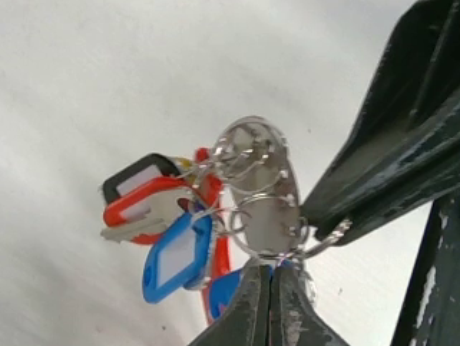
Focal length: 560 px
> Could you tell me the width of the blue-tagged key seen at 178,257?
approx. 17 mm
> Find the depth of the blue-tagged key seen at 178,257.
approx. 175 mm
